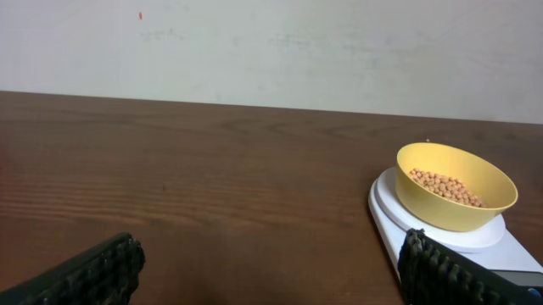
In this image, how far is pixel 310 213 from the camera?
1.114ft

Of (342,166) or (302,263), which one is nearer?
(302,263)

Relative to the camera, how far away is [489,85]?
621 mm

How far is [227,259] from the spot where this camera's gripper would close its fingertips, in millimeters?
197

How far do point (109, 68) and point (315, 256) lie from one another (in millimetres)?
536

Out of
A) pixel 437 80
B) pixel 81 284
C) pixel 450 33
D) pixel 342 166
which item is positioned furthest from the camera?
pixel 437 80

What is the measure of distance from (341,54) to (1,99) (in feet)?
2.19

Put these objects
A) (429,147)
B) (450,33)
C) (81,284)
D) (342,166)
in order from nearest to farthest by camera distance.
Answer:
(81,284), (429,147), (342,166), (450,33)

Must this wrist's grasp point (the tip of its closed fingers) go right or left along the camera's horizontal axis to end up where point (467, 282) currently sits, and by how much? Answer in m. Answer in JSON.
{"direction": "right", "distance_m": 0.049}

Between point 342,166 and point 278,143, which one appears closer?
point 342,166

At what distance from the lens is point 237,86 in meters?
0.59

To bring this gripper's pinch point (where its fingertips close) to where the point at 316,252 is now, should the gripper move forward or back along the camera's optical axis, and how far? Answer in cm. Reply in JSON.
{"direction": "forward", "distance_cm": 19.5}

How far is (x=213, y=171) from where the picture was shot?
39.1 centimetres

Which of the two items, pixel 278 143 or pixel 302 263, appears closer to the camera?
pixel 302 263

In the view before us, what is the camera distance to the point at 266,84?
23.17 inches

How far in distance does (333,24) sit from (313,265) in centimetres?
45.1

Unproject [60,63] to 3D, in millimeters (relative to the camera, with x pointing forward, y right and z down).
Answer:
(541, -422, -176)

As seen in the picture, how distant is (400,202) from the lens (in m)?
0.31

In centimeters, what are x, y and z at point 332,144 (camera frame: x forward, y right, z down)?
(49.0, 10.5, -1.5)

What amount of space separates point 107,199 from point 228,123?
251 millimetres

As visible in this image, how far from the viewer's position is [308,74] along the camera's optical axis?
1.911ft

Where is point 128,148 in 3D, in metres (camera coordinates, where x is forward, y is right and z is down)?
(0.421, -0.222, -0.006)

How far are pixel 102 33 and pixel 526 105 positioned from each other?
37.31 inches

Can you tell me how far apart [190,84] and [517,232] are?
23.24 inches

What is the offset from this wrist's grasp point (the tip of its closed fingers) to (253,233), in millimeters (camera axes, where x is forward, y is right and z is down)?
(209, -21, 55)

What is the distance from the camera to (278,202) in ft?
1.15

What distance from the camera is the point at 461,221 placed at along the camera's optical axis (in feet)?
0.87
